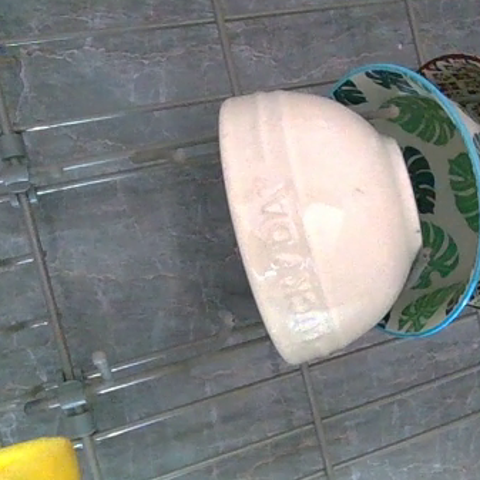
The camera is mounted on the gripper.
Suppose a robot drags the green leaf bowl at [442, 190] a little to the right. Relative to the image, is that away from the centre or toward the centre?

away from the centre

In which direction, left or right, would the plain white bowl at [322, 241] travel across the frame if it were brought toward the middle?

left

Would the green leaf bowl at [442, 190] have to move rightward in the picture to reach its centre?

no

